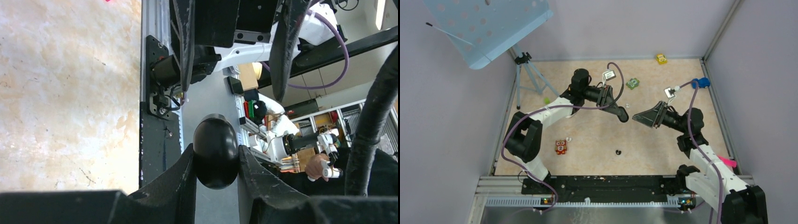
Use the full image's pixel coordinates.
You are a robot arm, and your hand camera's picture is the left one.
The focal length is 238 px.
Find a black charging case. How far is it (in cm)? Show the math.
Position in the image: (215, 148)
Endpoints: (194, 153), (237, 149)
Apparent size = √((237 - 194)² + (153 - 149)²) = 43 px
True size ≈ 2.2 cm
Depth = focal length × true size / apparent size = 238 × 2.2 / 43 = 12.2 cm
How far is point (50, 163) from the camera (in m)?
0.290
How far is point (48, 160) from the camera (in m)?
0.289
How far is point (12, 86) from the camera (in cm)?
27.6
